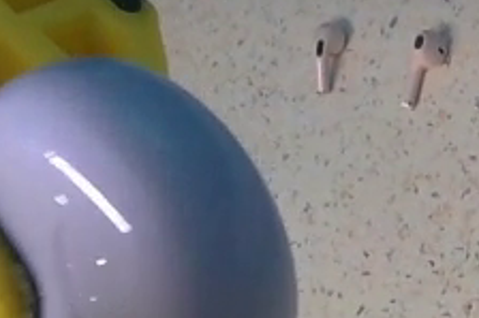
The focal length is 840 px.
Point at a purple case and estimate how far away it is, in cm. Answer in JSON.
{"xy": [140, 250], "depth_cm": 8.7}
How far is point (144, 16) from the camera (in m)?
0.132
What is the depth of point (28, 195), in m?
0.091
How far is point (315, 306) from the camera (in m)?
0.341
